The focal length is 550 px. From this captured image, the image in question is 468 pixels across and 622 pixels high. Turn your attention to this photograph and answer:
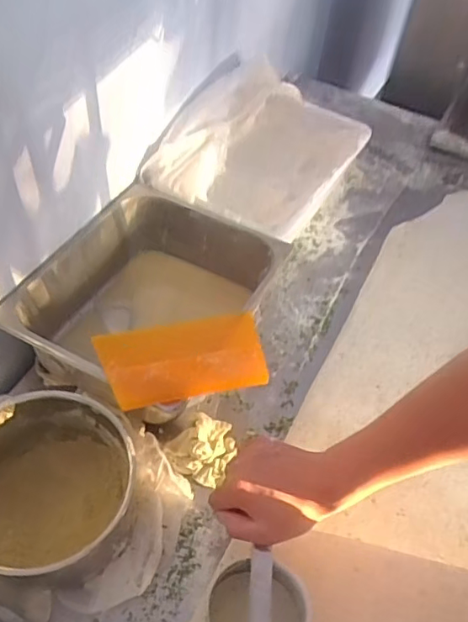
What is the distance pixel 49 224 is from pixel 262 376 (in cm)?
34.0

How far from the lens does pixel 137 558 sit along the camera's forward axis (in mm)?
579

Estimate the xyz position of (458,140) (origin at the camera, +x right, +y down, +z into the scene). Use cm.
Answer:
(41.5, -30.6, 115.0)

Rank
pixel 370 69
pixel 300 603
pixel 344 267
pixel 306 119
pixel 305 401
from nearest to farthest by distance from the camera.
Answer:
pixel 300 603 → pixel 305 401 → pixel 344 267 → pixel 306 119 → pixel 370 69

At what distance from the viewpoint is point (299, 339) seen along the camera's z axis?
32.02 inches

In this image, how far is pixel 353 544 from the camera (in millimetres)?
606

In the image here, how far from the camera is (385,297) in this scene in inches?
33.80

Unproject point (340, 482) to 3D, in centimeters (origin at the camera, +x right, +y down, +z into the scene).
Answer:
(9.9, 15.9, 50.2)

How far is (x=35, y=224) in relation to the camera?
690mm

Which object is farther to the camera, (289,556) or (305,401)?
(305,401)

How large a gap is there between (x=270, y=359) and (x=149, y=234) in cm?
26.8

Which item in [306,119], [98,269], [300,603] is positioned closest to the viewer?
[300,603]

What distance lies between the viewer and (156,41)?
2.699ft

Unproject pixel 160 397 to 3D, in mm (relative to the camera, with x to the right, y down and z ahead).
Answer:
(-81, 95, 595)

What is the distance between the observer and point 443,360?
786mm

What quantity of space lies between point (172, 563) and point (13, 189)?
456mm

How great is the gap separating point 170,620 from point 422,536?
1.001 feet

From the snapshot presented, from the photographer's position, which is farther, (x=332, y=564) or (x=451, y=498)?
(x=451, y=498)

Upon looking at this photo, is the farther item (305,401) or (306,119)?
(306,119)

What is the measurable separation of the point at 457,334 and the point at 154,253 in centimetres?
46.1

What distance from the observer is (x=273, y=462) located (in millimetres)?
539

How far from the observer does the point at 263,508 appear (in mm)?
515

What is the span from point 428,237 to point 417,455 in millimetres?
555
